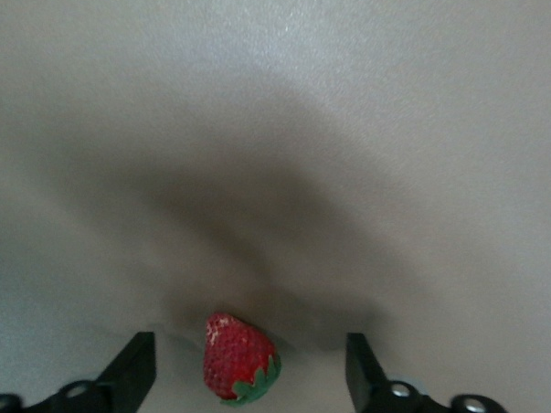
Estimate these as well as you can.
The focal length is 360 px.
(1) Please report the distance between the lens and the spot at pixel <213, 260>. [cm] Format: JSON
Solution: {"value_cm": 14.2}
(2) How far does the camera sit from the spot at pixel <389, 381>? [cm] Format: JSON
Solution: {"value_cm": 11.3}
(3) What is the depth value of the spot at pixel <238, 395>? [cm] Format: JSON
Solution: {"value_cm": 13.6}
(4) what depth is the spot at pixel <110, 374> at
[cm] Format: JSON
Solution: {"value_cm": 11.6}
